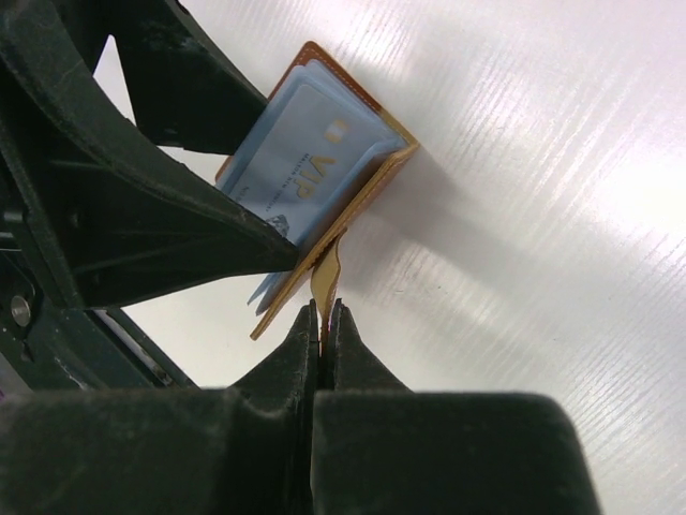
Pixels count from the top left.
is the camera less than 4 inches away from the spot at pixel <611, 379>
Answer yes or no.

No

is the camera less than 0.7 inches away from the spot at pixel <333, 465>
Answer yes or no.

No

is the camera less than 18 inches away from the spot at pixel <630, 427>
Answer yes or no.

Yes

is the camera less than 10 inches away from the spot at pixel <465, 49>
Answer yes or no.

Yes

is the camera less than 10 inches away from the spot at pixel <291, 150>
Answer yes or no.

Yes

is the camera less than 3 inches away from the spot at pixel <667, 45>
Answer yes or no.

No

